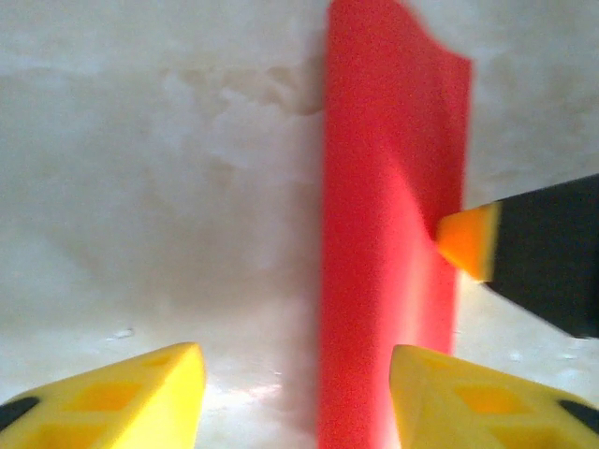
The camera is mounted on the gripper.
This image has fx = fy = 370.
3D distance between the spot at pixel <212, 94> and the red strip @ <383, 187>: 8 cm.
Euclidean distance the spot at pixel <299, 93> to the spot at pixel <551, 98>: 15 cm.
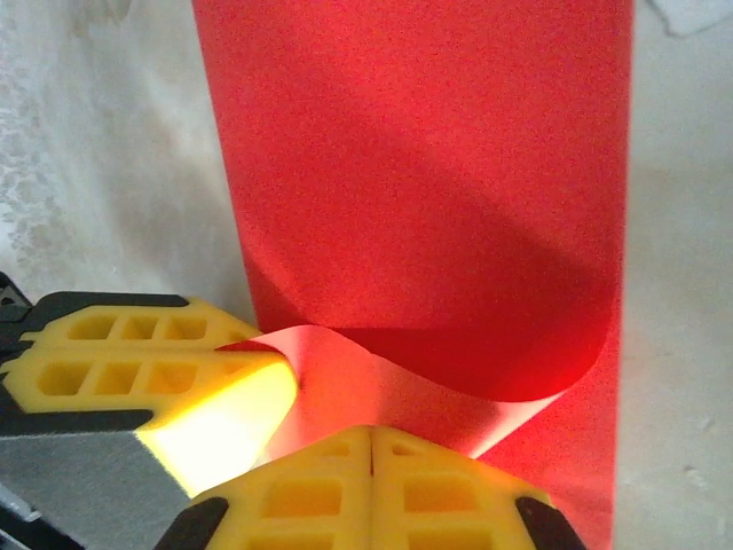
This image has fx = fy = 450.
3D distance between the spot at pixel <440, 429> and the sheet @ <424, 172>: 5 cm.
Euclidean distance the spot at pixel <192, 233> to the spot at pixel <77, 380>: 6 cm.
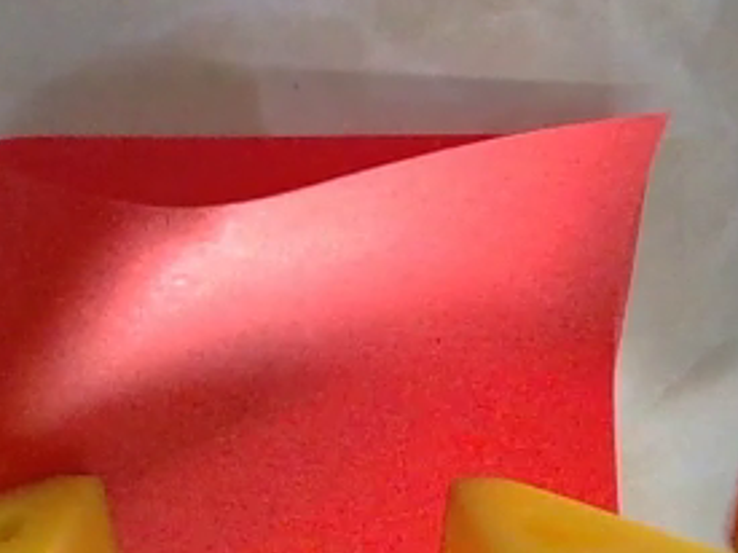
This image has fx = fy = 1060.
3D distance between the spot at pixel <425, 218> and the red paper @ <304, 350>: 2 cm.
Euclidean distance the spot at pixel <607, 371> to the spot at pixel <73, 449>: 8 cm.
